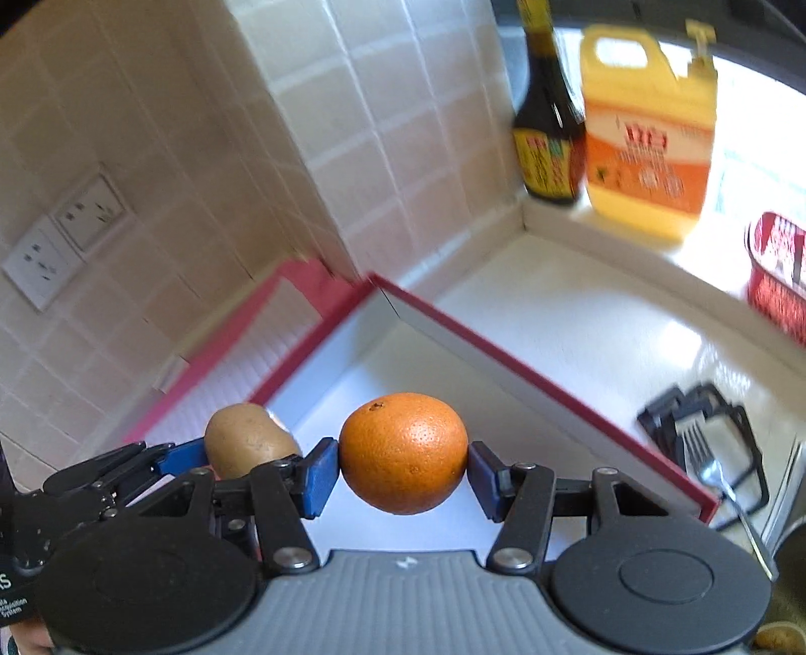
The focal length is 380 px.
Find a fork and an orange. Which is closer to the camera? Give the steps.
Fork: pixel (706, 459), depth ~ 22.6 cm
Orange: pixel (404, 452), depth ~ 12.1 cm
Compare the depths: 12.1 < 22.6
Closer to the camera: orange
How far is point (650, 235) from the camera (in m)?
0.340
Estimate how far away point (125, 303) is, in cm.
37.3
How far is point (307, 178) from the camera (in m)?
0.281
